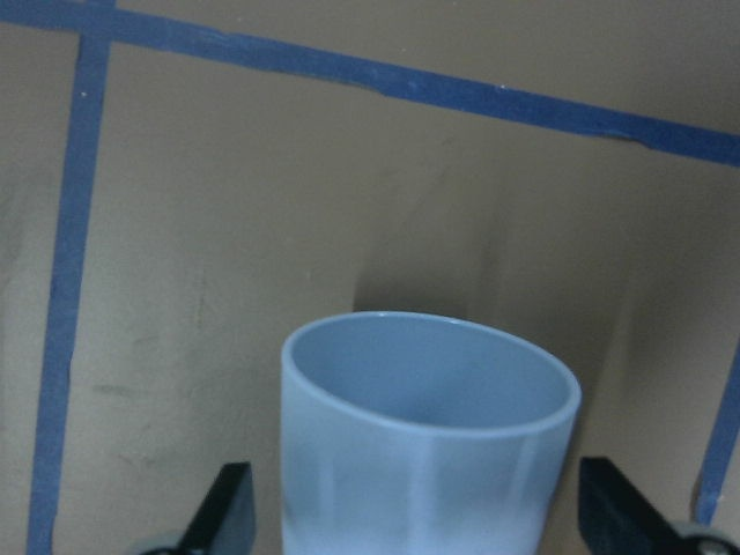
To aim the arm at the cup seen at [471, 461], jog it 10mm to the right and 23mm up.
